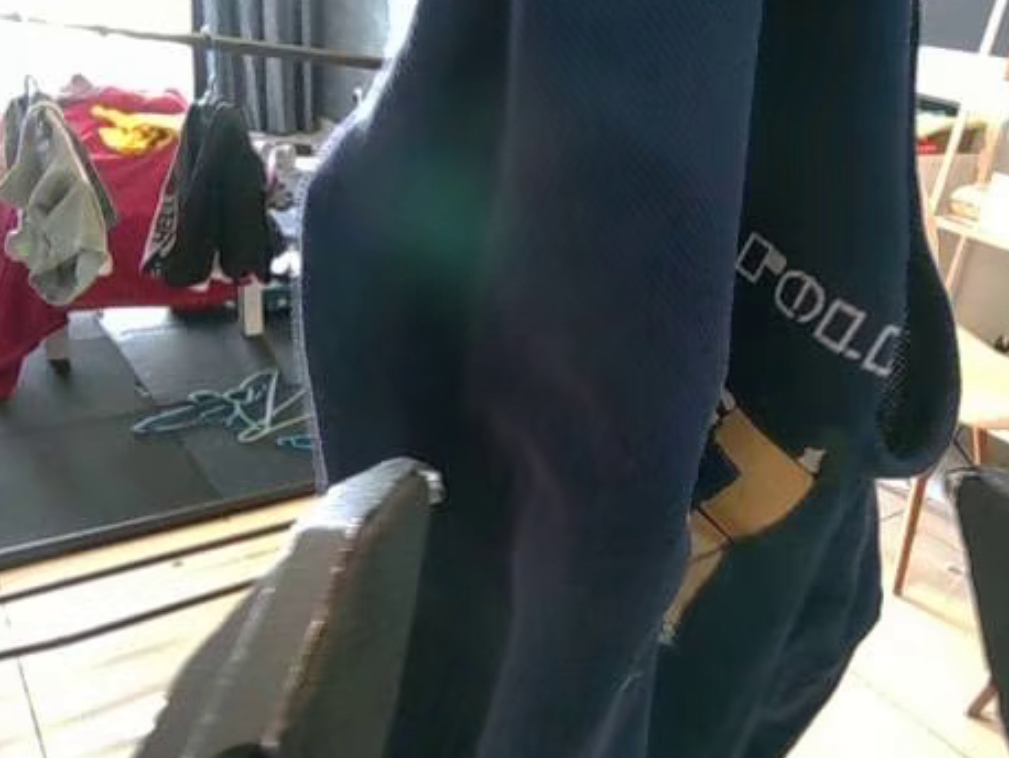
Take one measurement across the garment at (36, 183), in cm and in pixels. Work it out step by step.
Actual span: about 19.7 cm
Edges: (2, 116), (88, 287)
Span in the image = sqrt((88 - 2)^2 + (287 - 116)^2) = 191 px
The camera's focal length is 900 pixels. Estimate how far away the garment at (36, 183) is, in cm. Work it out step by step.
Depth = focal length * actual span / span in the image = 900 * 19.7 / 191 = 92.8 cm
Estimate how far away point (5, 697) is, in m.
1.141
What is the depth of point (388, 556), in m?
0.088
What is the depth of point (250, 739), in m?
0.064
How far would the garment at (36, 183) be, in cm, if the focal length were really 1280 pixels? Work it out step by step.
Depth = focal length * actual span / span in the image = 1280 * 19.7 / 191 = 132.0 cm
